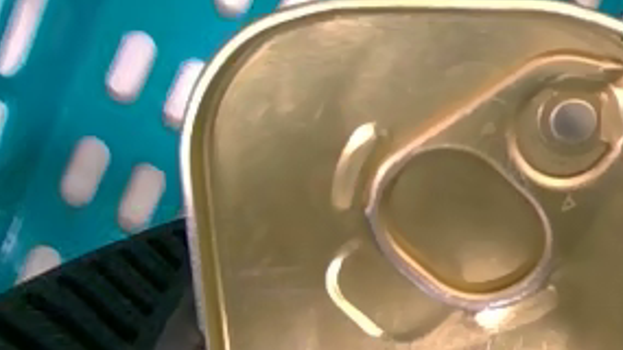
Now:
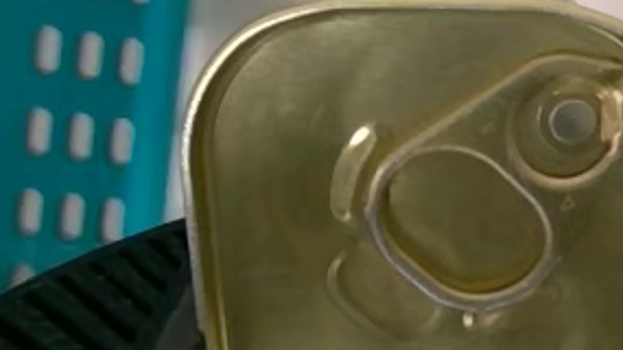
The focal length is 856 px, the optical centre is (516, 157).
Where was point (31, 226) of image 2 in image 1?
hidden
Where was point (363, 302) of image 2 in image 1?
moved
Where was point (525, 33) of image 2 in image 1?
moved
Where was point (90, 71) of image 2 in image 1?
hidden
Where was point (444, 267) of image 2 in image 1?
moved
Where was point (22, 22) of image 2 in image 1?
out of view
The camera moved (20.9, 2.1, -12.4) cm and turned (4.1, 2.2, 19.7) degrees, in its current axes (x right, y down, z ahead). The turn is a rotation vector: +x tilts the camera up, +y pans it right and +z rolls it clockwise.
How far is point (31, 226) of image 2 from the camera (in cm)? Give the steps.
Same point in image 1: hidden, so can't triangulate
Estimated depth ≈ 38.9 cm
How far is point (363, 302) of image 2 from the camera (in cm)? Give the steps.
Same point in image 1: it moved, so can't triangulate
Estimated depth ≈ 9.9 cm
